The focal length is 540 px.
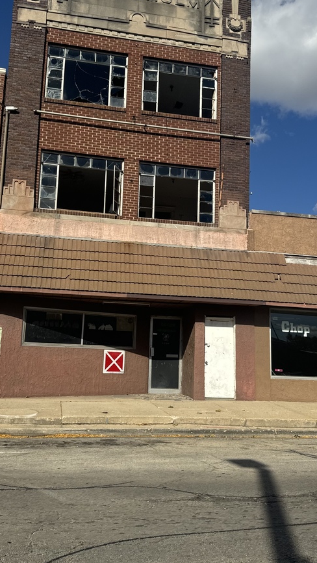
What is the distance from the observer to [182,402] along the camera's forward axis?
13738 millimetres

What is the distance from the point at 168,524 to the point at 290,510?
4.70 feet

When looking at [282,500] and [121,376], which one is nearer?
[282,500]

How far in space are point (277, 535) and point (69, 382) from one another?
394 inches

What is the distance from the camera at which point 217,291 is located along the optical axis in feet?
47.9

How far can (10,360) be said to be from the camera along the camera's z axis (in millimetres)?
14039

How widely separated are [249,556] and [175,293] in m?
9.85

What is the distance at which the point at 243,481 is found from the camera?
695 cm

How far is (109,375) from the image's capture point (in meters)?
14.9

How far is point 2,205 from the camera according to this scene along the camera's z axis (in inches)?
592

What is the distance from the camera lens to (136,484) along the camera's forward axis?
262 inches

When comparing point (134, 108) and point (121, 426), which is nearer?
point (121, 426)

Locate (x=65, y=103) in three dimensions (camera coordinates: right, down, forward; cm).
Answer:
(-277, -532, 1614)

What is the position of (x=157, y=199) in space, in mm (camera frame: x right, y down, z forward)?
(-35, -2902, 19034)

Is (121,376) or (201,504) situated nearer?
(201,504)

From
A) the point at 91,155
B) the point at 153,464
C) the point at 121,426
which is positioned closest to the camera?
the point at 153,464

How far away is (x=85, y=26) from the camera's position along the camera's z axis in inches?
654

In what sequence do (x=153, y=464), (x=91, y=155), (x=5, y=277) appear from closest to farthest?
(x=153, y=464) → (x=5, y=277) → (x=91, y=155)

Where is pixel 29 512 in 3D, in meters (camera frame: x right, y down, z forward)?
(-1.31, 2.35, 5.54)

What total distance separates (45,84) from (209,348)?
9227 millimetres

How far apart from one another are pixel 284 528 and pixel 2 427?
20.9ft

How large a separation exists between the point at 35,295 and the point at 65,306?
0.97m

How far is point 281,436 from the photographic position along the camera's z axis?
1069 cm
